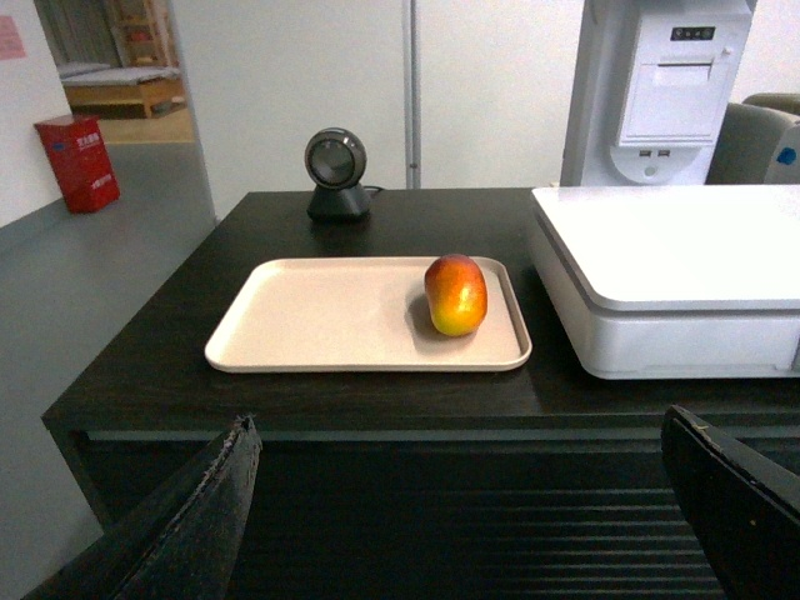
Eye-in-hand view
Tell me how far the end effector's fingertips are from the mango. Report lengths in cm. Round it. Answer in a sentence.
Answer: The fingertips are 37 centimeters from the mango.
